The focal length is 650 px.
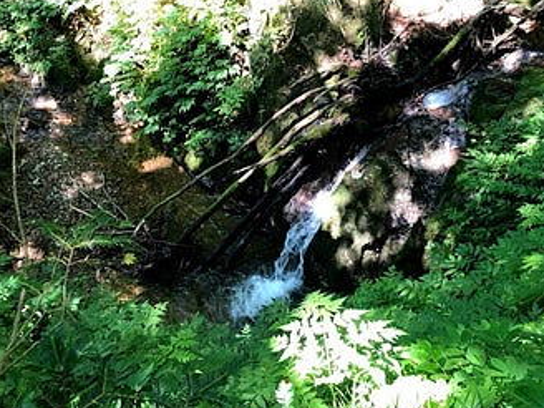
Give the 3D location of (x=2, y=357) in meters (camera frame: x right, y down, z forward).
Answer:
(-0.69, 0.39, 1.74)

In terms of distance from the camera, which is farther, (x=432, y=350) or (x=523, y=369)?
(x=432, y=350)

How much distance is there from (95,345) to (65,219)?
5.88 meters

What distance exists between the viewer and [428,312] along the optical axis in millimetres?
3555

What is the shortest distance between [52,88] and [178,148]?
242 centimetres

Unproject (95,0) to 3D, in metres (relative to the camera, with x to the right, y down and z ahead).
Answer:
(-2.41, -2.79, 8.75)

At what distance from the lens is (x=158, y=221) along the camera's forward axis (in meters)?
7.40

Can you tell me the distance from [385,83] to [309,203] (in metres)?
1.56

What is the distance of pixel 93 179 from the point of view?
25.9 feet

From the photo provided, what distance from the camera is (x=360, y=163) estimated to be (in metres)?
6.80

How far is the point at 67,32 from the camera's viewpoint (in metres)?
9.13

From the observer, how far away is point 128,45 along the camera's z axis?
828 centimetres

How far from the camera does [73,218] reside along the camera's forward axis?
295 inches

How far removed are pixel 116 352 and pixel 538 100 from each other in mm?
5140

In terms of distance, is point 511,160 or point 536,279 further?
point 511,160

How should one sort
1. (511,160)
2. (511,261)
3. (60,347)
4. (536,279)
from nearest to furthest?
(60,347) < (536,279) < (511,261) < (511,160)

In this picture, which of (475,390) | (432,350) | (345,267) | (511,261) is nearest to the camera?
(475,390)

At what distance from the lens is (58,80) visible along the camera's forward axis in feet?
29.7

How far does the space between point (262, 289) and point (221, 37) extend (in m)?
3.00

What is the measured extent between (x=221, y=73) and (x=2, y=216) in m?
2.87

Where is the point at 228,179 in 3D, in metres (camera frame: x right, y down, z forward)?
(-0.51, -0.30, 7.71)

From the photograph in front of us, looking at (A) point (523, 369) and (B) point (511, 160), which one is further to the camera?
(B) point (511, 160)

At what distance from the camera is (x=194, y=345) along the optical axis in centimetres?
302
